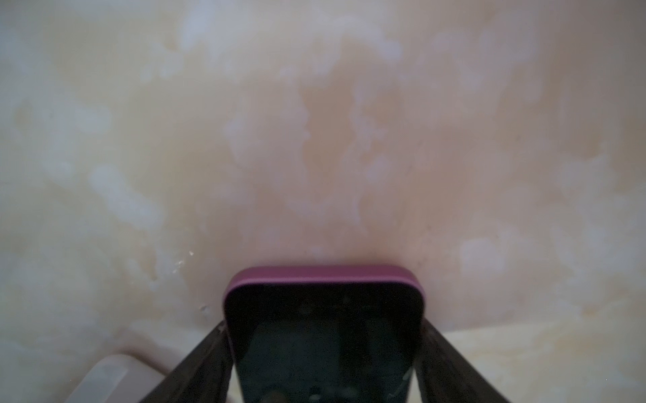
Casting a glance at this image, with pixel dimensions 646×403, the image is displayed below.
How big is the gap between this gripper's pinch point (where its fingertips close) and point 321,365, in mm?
11

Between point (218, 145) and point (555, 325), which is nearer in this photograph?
point (218, 145)

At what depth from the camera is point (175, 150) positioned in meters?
0.071

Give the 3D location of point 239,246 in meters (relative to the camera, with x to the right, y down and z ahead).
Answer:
(-0.030, 0.015, 0.082)

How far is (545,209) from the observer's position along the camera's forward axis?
0.252 ft

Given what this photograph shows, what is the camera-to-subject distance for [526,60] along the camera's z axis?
0.063 meters

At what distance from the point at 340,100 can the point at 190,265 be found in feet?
0.251

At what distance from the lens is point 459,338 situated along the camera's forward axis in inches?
3.77

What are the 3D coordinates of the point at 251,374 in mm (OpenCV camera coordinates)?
(-28, 64, 89)

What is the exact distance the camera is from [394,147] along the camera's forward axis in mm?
71

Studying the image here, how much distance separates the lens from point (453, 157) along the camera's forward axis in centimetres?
7.2

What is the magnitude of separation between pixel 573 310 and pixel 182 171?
0.511 feet

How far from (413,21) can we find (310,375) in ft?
0.382

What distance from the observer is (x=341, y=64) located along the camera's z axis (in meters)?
0.063

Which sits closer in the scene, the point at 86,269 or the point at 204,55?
the point at 204,55

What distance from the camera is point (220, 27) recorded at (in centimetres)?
6.1

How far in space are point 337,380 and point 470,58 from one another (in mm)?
113

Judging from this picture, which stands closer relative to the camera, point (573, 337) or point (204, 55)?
point (204, 55)

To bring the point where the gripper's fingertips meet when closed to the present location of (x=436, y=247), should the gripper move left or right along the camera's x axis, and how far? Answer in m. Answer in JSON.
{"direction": "right", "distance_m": 0.043}

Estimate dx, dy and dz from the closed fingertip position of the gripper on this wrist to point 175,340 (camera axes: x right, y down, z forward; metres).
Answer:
(-0.061, 0.005, 0.003)

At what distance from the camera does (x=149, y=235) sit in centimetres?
8.1

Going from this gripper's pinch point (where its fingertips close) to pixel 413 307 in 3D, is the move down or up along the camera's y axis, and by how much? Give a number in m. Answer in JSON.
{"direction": "up", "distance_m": 0.017}

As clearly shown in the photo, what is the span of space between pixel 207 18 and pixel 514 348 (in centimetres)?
15.9

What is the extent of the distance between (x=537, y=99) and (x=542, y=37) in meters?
0.015

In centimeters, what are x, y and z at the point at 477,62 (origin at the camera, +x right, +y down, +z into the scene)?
(4.4, -3.7, 6.3)
